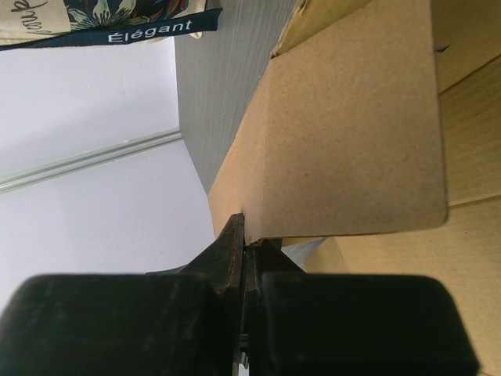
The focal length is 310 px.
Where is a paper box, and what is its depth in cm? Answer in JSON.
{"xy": [337, 153], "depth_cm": 7.7}
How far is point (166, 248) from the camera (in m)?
0.77
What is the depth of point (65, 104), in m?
0.61
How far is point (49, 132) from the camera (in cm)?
66.6
